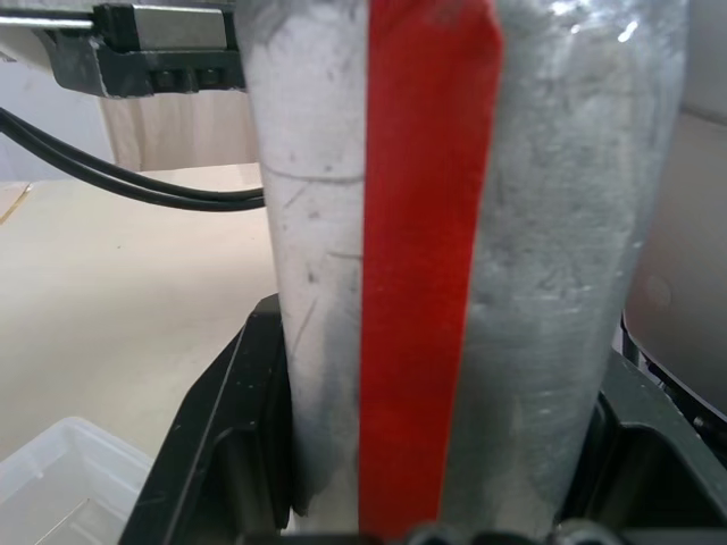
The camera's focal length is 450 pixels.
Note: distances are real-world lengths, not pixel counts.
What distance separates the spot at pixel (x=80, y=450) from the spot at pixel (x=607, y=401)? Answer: Approximately 0.200 metres.
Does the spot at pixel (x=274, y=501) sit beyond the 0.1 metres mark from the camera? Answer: no
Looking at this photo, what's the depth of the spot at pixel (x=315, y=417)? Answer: About 0.060 metres from the camera.
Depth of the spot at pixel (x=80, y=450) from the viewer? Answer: Looks like 0.181 metres.
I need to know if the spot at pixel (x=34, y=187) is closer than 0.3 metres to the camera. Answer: no
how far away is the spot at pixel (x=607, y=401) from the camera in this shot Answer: 0.060 metres, roughly.
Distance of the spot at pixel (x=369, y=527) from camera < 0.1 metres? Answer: yes
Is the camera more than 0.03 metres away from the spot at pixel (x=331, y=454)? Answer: yes
